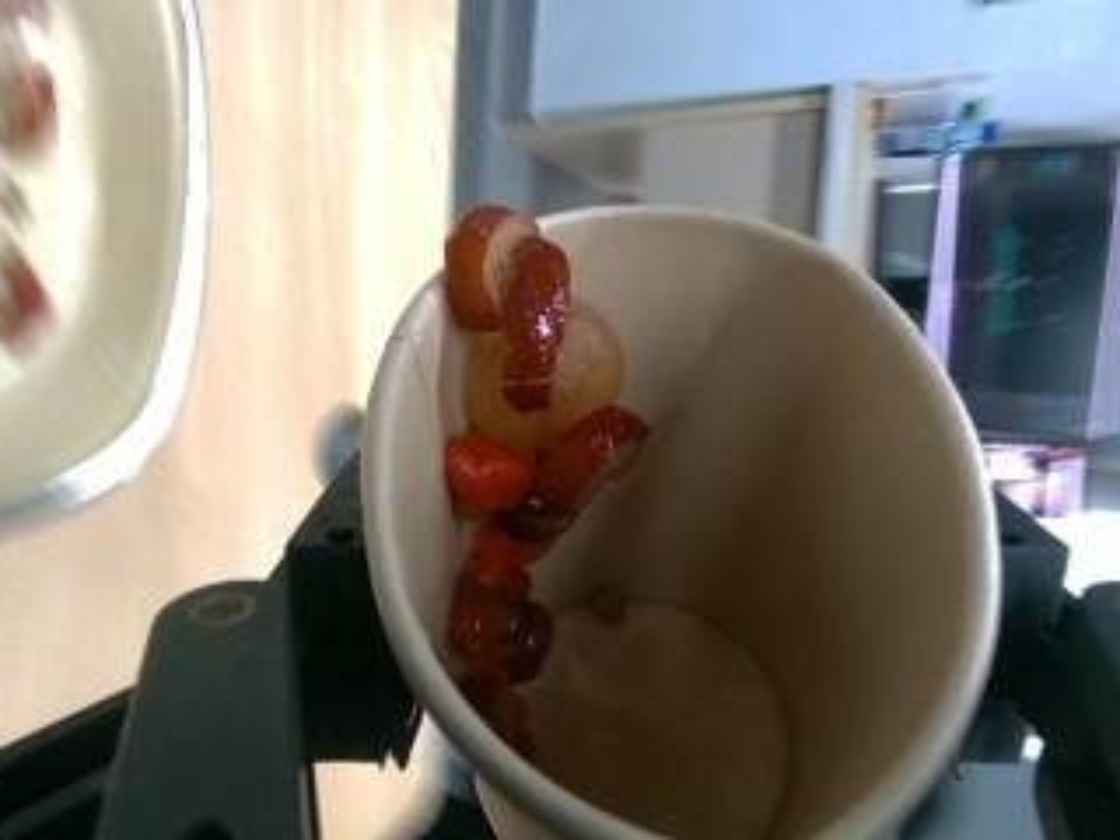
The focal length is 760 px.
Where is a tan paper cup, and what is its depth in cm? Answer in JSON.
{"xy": [754, 712], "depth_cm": 13.0}
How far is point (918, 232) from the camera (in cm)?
173.3
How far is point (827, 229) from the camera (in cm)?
133.8
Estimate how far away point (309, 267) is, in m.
0.373
